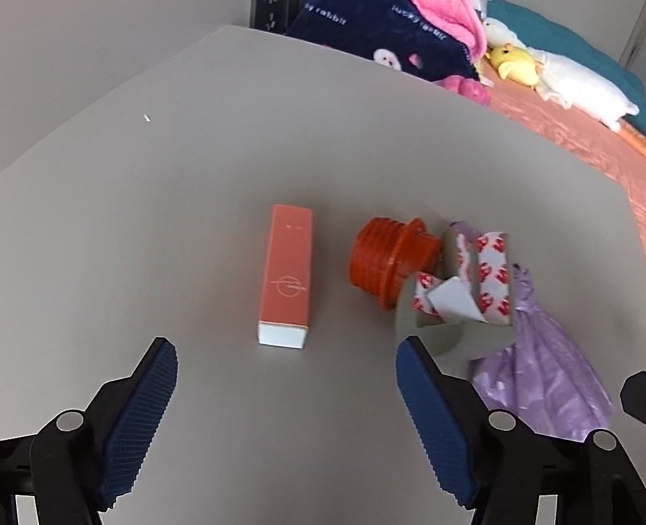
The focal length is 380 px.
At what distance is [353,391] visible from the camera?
15.6 cm

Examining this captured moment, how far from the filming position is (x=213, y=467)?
127 mm

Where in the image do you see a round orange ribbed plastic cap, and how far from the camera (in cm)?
[380,260], 16.1 cm

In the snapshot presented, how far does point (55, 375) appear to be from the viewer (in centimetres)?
13.1

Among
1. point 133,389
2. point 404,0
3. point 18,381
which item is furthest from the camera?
point 404,0

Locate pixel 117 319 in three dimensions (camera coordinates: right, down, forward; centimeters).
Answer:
(-9.3, 2.7, 15.4)

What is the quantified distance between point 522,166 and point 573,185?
6.3 centimetres

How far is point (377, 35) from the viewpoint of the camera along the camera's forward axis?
1.440 feet

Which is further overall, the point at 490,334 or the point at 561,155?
the point at 561,155

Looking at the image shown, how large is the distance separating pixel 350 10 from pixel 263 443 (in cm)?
51.6

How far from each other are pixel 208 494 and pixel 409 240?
131mm

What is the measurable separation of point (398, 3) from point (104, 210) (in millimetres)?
460

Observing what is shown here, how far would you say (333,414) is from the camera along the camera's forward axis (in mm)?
149

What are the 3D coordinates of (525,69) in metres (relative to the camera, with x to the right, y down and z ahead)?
(0.767, -0.701, 1.128)

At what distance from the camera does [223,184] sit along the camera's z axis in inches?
8.46

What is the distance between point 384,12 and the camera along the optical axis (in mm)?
427

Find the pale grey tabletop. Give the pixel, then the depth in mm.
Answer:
[164, 210], 196 mm

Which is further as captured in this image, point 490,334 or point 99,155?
point 99,155

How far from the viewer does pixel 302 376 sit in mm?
156
